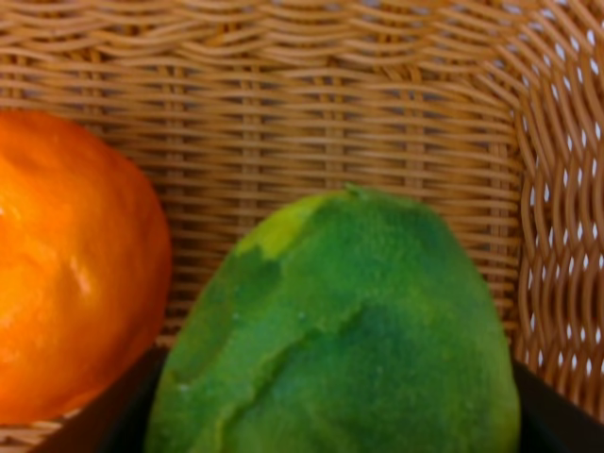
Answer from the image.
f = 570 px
- What's the distance to the point at column 289, row 91 from the camera position? I need it in millimetres. A rough figure will do.
- About 187 millimeters.
- What's the distance to the point at column 71, row 64 from the camera position? I need it in millimetres. A rough figure will do.
- About 183 millimeters.
- What's the distance to the point at column 225, row 193 from the camera position? I need it in millimetres. A rough figure will do.
- About 186 millimeters.
